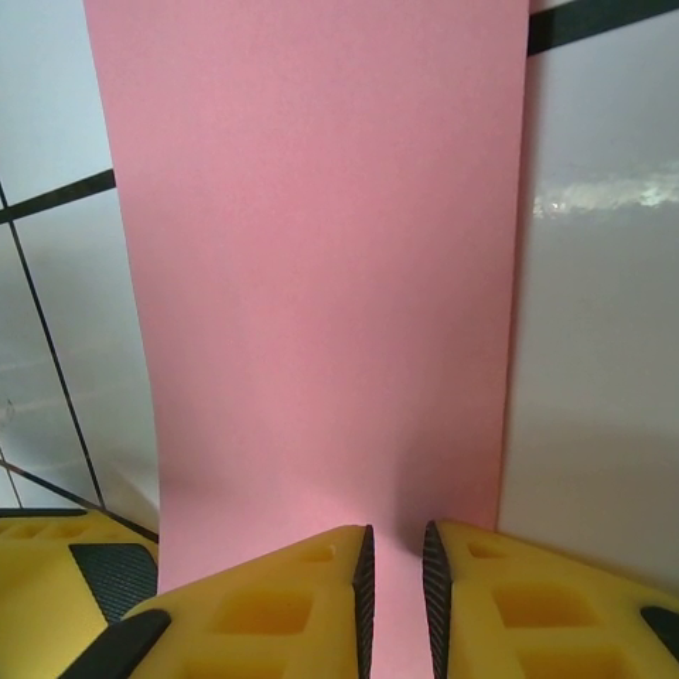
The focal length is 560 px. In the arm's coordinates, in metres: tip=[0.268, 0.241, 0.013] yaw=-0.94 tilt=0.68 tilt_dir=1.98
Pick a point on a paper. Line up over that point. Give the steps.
Paper: pixel (314, 255)
Where the gripper would land: (414, 542)
Gap right in the picture ≈ -0.019 m
Gap up in the picture ≈ 0.047 m
Picture right, in the arm's axes = (cos(yaw), sin(yaw)) = (cos(-0.94), sin(-0.94)) = (0.590, -0.808)
Picture up, in the arm's axes = (-sin(yaw), cos(yaw)) = (0.808, 0.590)
Move = gap right × picture right + gap up × picture up = -0.019 × (0.590, -0.808) + 0.047 × (0.808, 0.590) = (0.027, 0.043) m
Goal = tip + move = (0.268, 0.241) + (0.027, 0.043) = (0.295, 0.284) m
Distance to move = √(0.027² + 0.043²) = 0.051 m
Lined up to begin with (within 0.02 m)? 0.051 ≥ 0.02, so no
